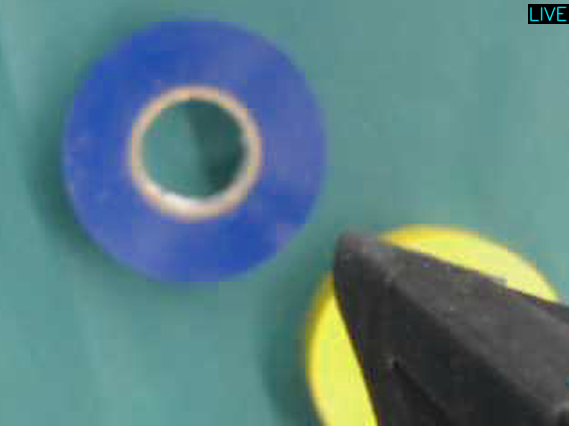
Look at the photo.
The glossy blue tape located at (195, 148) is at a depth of 13 inches.
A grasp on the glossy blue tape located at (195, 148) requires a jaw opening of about 3 inches.
